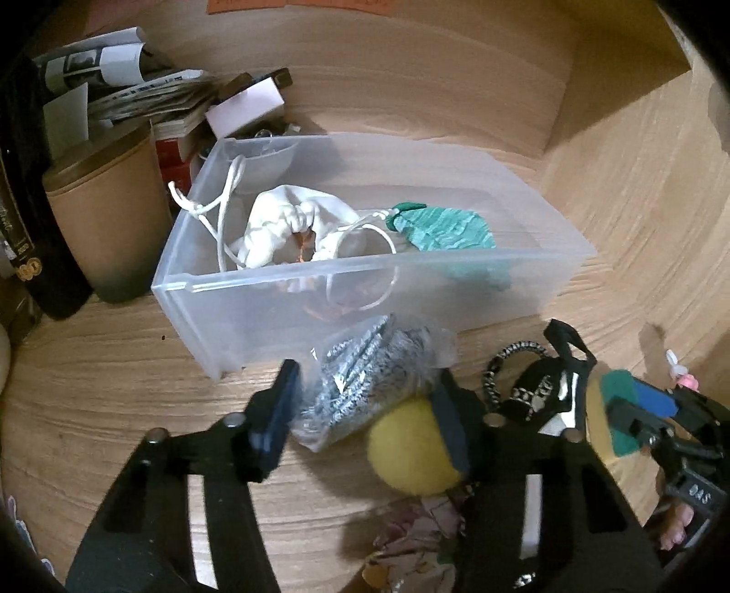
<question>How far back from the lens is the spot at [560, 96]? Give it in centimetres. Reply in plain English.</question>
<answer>The depth of the spot at [560, 96] is 28.1 centimetres.</answer>
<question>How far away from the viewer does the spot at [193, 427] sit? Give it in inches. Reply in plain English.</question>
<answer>From the lens, the spot at [193, 427] is about 4.5 inches away.</answer>
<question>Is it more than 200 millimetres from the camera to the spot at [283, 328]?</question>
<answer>No.</answer>
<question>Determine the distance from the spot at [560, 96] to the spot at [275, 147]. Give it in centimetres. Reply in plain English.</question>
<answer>The vector from the spot at [560, 96] to the spot at [275, 147] has a length of 45.1 centimetres.</answer>
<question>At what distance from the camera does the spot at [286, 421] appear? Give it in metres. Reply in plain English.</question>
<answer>Measured from the camera, the spot at [286, 421] is 0.087 metres away.</answer>
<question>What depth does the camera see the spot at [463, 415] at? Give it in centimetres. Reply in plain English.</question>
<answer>Looking through the camera, the spot at [463, 415] is about 7.7 centimetres away.</answer>
